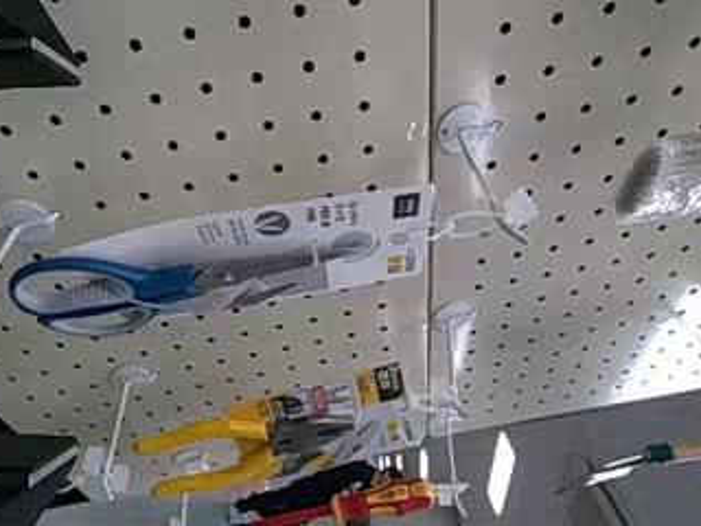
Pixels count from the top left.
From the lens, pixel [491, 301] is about 42.4 cm away.
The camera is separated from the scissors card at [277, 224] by 21.9 cm.
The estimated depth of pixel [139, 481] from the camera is 52.3 cm.
